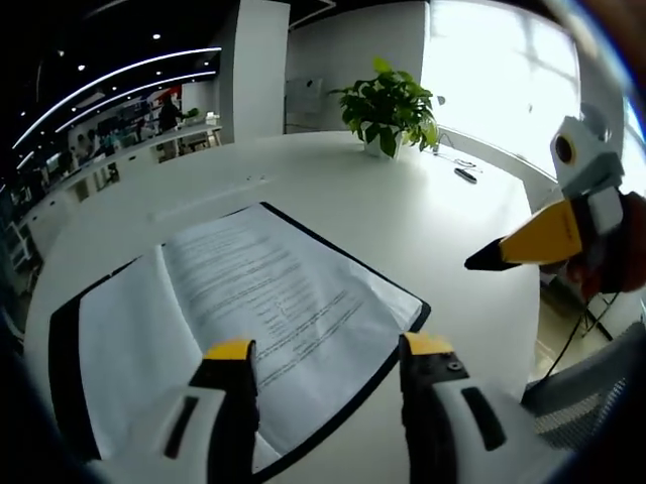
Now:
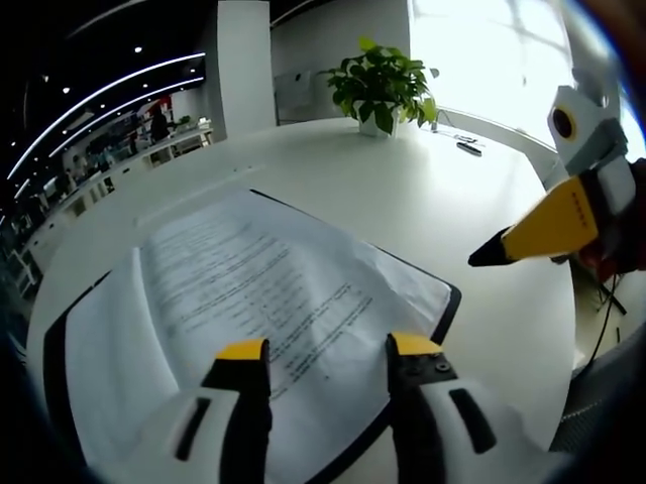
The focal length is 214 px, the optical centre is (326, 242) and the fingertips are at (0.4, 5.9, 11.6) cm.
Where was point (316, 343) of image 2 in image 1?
[319, 334]
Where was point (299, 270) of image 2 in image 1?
[308, 279]
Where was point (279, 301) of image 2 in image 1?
[292, 301]
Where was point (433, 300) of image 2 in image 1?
[408, 310]
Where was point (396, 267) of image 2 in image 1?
[382, 284]
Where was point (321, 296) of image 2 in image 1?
[325, 300]
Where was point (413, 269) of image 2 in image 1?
[394, 287]
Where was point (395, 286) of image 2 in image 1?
[380, 296]
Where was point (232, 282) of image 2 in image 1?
[252, 282]
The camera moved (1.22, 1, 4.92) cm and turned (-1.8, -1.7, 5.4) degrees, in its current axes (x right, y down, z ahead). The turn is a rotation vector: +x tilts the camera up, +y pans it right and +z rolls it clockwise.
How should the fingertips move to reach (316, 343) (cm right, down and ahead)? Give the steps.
In image 1: (319, 334)
Lens distortion: small
With the camera's turn undone = (319, 334) rotated by (1.8, 1.7, -5.4) degrees = (334, 326)
Parallax in x = 334 - 316 = 18 px
Pixels from centre = 334 - 326 = 8 px
Depth = (focal length * move right - pixels from centre * move ahead) / parallax = (214 * 1.22 - 8 * 4.92) / 18 = (261.08 - 39.36) / 18 = 221.72 / 18 = 12.3 cm
Right of the camera ~ -0.6 cm
Down from the camera ~ 6.3 cm
Offset = (right, down, depth) - fingertips = (-0.6, 6.3, 12.3) - (0.4, 5.9, 11.6) = (-1.0, 0.4, 0.7) cm
Between the fingers? maybe
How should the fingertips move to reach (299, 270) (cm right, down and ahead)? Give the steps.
In image 1: (308, 279)
Lens distortion: small
With the camera's turn undone = (308, 279) rotated by (1.8, 1.7, -5.4) degrees = (318, 273)
Parallax in x = 318 - 299 = 19 px
Pixels from centre = 318 - 326 = -8 px
Depth = (focal length * move right - pixels from centre * move ahead) / parallax = (214 * 1.22 - (-8) * 4.92) / 19 = (261.08 - (-39.36)) / 19 = 300.44 / 19 = 15.8 cm
Right of the camera = (x - centre x) * depth / focal length = (299 - 326) * 15.8 / 214 = -2.0 cm
Down from the camera = (y - centre y) * depth / focal length = (270 - 242) * 15.8 / 214 = 2.1 cm
Offset = (right, down, depth) - fingertips = (-2.0, 2.1, 15.8) - (0.4, 5.9, 11.6) = (-2.4, -3.8, 4.2) cm
Between the fingers? no
